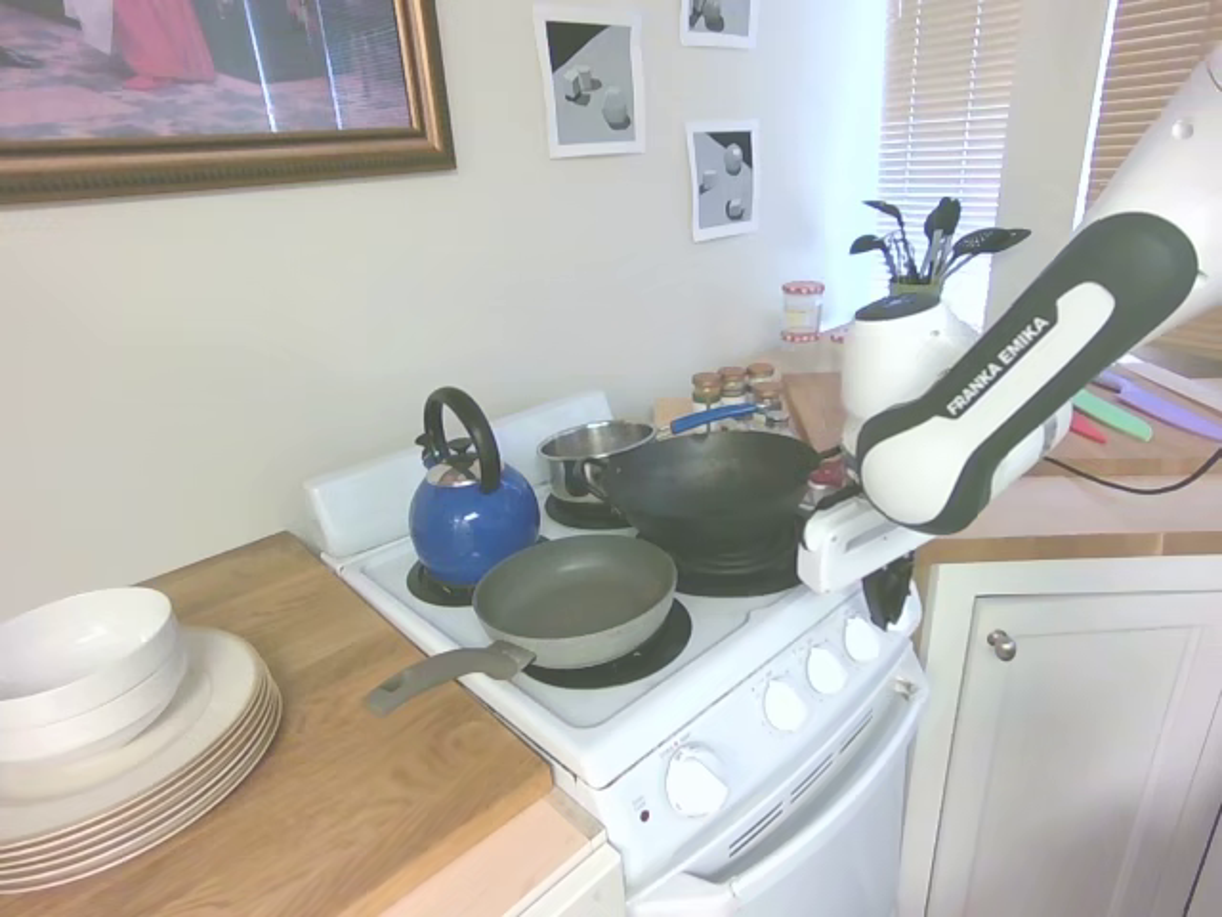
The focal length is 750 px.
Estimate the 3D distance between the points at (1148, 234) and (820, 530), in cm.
34.8
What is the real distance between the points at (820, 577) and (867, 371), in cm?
19.2
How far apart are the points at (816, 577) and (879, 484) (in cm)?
17.4
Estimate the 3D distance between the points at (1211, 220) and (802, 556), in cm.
40.1
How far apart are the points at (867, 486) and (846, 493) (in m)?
0.12
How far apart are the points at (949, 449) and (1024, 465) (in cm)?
8.4
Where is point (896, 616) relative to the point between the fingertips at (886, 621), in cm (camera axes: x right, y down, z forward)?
0.5, -0.9, -1.4
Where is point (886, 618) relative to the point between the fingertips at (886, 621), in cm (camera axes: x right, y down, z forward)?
-0.8, -0.9, -2.2
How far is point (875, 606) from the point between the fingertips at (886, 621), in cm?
3.0
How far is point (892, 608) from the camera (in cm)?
75.8
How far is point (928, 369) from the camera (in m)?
0.59
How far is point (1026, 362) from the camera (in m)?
0.44
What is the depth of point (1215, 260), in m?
0.38
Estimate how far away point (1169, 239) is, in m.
0.38
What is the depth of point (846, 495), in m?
0.67
